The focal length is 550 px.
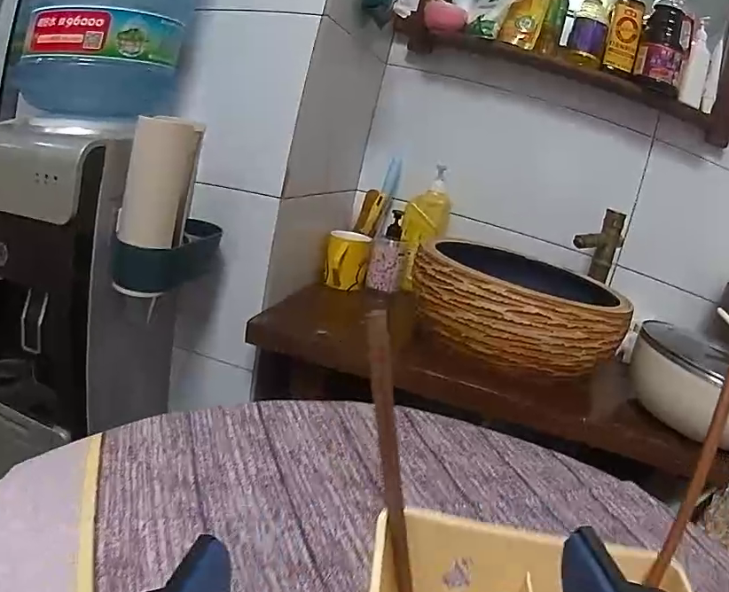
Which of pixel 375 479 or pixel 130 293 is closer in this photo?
pixel 375 479

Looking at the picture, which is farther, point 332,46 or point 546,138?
point 546,138

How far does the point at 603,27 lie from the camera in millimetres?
916

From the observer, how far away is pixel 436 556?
206 millimetres

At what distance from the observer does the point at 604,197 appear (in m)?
1.06

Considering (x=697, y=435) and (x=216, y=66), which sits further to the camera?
(x=216, y=66)

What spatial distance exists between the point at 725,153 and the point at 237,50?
982mm

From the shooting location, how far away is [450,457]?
0.54 meters

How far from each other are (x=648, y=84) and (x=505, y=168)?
35.6 cm

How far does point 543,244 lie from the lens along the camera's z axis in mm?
1116

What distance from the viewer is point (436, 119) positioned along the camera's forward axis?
3.687 ft

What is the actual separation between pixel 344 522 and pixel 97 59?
64.6 centimetres

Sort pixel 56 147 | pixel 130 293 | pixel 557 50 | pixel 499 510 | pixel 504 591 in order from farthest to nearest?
pixel 557 50 > pixel 130 293 > pixel 56 147 > pixel 499 510 > pixel 504 591

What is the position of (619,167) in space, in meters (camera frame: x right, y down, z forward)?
(0.527, -0.289, 1.042)

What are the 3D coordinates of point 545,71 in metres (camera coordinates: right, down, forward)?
(0.367, -0.488, 1.037)

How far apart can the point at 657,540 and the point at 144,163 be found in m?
0.72

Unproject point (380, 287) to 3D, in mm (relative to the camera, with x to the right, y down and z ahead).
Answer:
(32, -17, 1082)

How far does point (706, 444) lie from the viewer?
0.681ft

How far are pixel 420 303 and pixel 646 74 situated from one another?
2.083ft

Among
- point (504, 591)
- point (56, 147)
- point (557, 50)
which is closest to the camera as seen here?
point (504, 591)

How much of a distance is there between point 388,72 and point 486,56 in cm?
21.1

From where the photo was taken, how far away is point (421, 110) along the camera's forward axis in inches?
44.40

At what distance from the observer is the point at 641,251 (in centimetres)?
106.2
